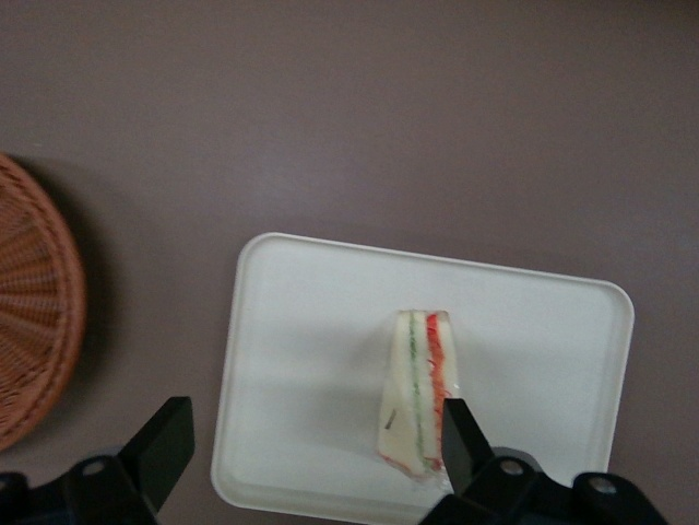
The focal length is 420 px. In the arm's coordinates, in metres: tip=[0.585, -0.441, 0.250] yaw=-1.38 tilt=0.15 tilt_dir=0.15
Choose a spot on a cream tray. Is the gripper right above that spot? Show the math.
Cream tray: pixel (317, 328)
Where the gripper would land: (337, 319)
Error right in the image: about -0.019 m
Error up in the image: about -0.009 m
Image right, in the arm's axes = (cos(yaw), sin(yaw)) = (cos(-1.38), sin(-1.38)) = (0.190, -0.982)
Image up, in the arm's axes = (-sin(yaw), cos(yaw)) = (0.982, 0.190)
Move = error right * image right + error up * image up = -0.019 * (0.190, -0.982) + (-0.009) * (0.982, 0.190) = (-0.012, 0.017) m
Goal = tip + move = (0.585, -0.441) + (-0.012, 0.017) = (0.573, -0.424) m
Distance to move = sqrt((-0.012)^2 + 0.017^2) = 0.021 m
Lined up (within 0.02 m)? 0.021 >= 0.02, so no
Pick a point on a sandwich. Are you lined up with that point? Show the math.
Sandwich: pixel (417, 394)
Where the gripper would land: (337, 319)
Error right in the image: about 0.076 m
Error up in the image: about -0.072 m
Image right, in the arm's axes = (cos(yaw), sin(yaw)) = (cos(-1.38), sin(-1.38)) = (0.190, -0.982)
Image up, in the arm's axes = (-sin(yaw), cos(yaw)) = (0.982, 0.190)
Move = error right * image right + error up * image up = 0.076 * (0.190, -0.982) + (-0.072) * (0.982, 0.190) = (-0.056, -0.088) m
Goal = tip + move = (0.585, -0.441) + (-0.056, -0.088) = (0.529, -0.529) m
Distance to move = sqrt((-0.056)^2 + (-0.088)^2) = 0.104 m
Lined up (within 0.02 m)? 0.104 >= 0.02, so no
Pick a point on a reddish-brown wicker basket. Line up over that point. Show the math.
Reddish-brown wicker basket: pixel (33, 317)
Where the gripper would land: (337, 319)
Error right in the image: about -0.282 m
Error up in the image: about 0.007 m
Image right, in the arm's axes = (cos(yaw), sin(yaw)) = (cos(-1.38), sin(-1.38)) = (0.190, -0.982)
Image up, in the arm's axes = (-sin(yaw), cos(yaw)) = (0.982, 0.190)
Move = error right * image right + error up * image up = -0.282 * (0.190, -0.982) + 0.007 * (0.982, 0.190) = (-0.047, 0.278) m
Goal = tip + move = (0.585, -0.441) + (-0.047, 0.278) = (0.538, -0.163) m
Distance to move = sqrt((-0.047)^2 + 0.278^2) = 0.282 m
Lined up before the move (within 0.02 m)? 0.282 >= 0.02, so no
